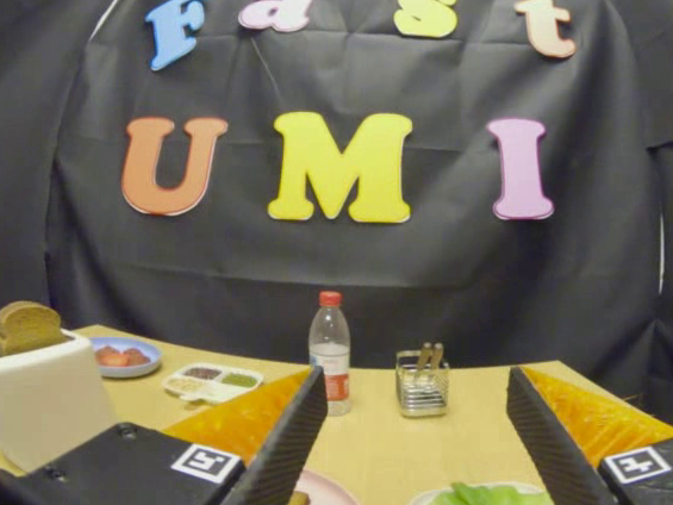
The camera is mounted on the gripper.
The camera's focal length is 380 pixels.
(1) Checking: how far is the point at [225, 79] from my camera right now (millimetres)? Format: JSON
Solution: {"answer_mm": 967}
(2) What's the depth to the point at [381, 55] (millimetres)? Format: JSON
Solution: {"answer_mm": 927}
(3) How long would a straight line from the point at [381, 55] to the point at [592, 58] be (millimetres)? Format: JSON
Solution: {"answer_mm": 651}
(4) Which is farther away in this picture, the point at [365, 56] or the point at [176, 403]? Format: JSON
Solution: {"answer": "point at [365, 56]"}
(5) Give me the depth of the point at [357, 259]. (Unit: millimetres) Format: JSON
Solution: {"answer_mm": 949}
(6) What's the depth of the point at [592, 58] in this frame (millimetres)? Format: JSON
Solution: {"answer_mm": 811}
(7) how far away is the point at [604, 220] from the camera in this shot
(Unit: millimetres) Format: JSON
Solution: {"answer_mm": 844}
